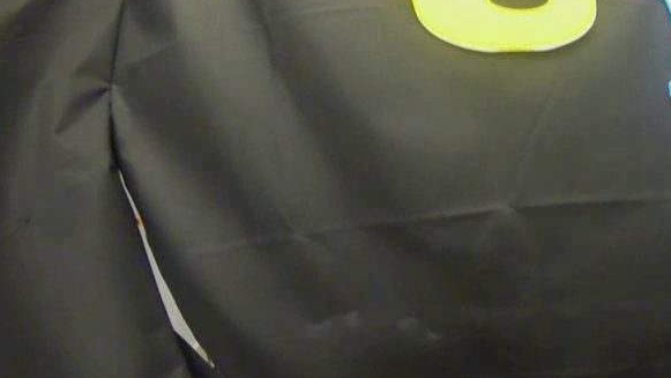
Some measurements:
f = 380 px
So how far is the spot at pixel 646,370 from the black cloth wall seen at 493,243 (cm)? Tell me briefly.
Roughly 42.3 cm in a straight line.
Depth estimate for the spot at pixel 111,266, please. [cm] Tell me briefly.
Close to 52.5 cm.
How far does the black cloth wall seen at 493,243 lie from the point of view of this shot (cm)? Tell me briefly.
Estimated at 54.8 cm.
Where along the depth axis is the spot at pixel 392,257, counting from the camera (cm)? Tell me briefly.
59.0 cm from the camera.
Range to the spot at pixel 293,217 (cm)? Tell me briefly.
Around 59.4 cm.
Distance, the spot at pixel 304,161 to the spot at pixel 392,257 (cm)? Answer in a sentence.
It comes to 22.2 cm.
